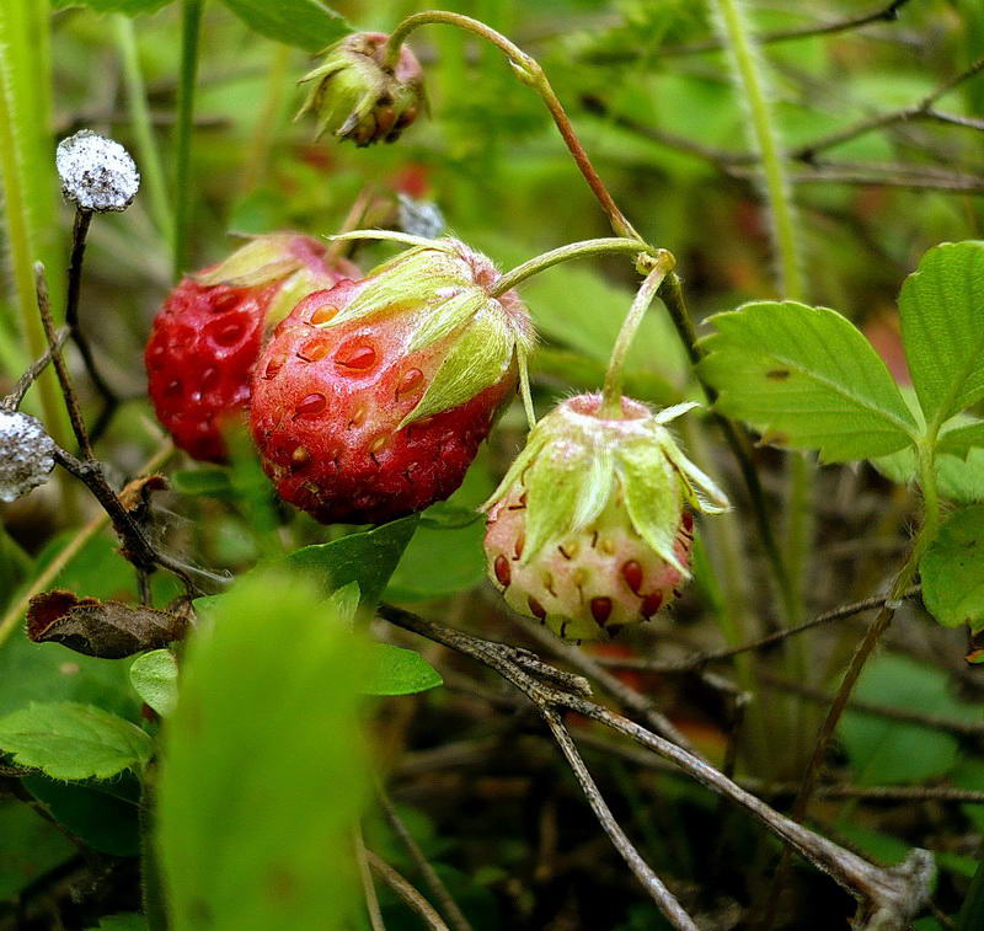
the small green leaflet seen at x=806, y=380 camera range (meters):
0.09
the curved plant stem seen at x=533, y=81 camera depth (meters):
0.09
